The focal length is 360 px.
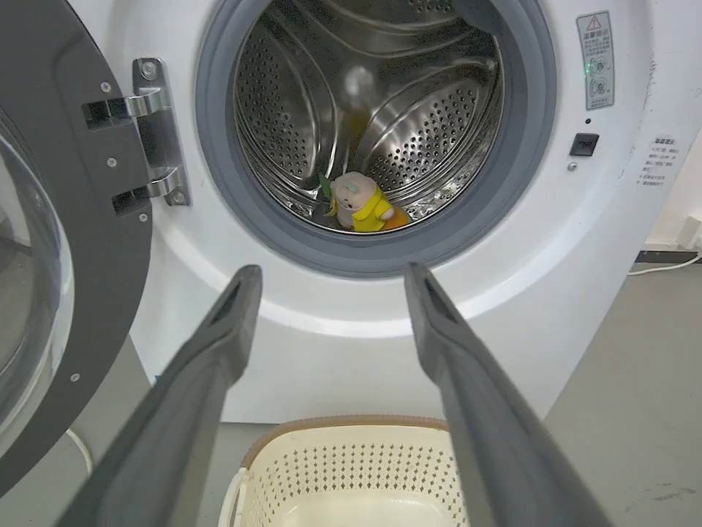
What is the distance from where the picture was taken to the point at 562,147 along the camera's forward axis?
0.35m

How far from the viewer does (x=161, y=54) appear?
303 mm

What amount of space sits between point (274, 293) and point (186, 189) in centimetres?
16.0

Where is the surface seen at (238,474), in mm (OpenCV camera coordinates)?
(-124, 231, 389)

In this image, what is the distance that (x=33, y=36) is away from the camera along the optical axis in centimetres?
21.2

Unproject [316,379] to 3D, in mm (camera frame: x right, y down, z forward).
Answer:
(-50, 166, 513)

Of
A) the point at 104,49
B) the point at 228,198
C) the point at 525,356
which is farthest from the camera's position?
the point at 525,356

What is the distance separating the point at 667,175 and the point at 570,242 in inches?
4.21

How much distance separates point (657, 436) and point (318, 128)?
2.718ft

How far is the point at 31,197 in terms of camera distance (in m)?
0.24

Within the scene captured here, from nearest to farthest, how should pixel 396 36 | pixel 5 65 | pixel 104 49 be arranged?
pixel 5 65 → pixel 104 49 → pixel 396 36

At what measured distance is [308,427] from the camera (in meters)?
0.45

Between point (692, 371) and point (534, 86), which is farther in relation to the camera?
point (692, 371)

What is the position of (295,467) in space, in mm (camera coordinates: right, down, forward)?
(-75, 273, 479)

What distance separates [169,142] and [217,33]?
0.11 metres

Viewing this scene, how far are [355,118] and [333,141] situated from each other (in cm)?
6.2

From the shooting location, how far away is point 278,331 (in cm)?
45.8

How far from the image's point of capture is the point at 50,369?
22.1cm

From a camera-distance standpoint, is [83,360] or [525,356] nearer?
[83,360]

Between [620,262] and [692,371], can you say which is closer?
[620,262]

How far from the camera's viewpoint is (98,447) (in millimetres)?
558

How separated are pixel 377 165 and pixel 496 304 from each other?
1.350ft

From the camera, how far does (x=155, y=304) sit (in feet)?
1.42
